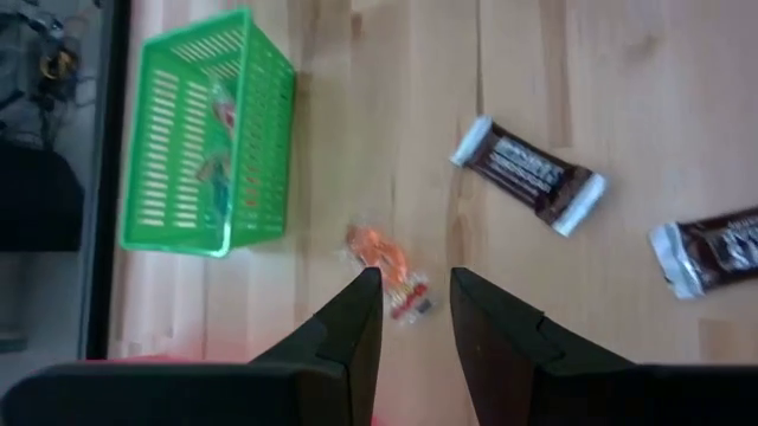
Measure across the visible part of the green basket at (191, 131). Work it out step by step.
Actual size ≈ 11.6 cm
Opposite edges: (133, 126), (290, 138)
Size in the image = √((290 − 133)² + (138 − 126)²) = 157 px
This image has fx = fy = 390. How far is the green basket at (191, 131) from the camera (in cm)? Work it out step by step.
Depth = focal length × actual size ÷ size in the image = 390 × 11.6 ÷ 157 = 28.8 cm
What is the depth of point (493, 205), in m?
0.20
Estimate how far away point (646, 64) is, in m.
0.18
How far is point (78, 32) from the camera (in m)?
2.30
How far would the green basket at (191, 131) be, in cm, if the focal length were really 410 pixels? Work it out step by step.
Depth = focal length × actual size ÷ size in the image = 410 × 11.6 ÷ 157 = 30.3 cm
